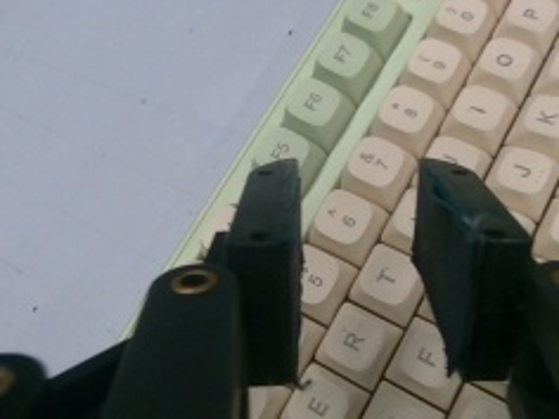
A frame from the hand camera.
- What's the distance to the point at (58, 124) from the camera position?
- The camera is separated from the point at (58, 124) by 0.254 metres.
- What's the distance to the point at (401, 256) from the camera position?
- The camera is separated from the point at (401, 256) by 0.135 metres.
- What's the distance to the point at (131, 417) from the camera position?
- The camera is separated from the point at (131, 417) by 0.054 metres.
- What's the distance to the point at (230, 126) from the camera position?
- The camera is separated from the point at (230, 126) by 0.218 metres.
- What's the distance to the point at (432, 102) from the camera position?
- The camera is separated from the point at (432, 102) by 0.149 metres.
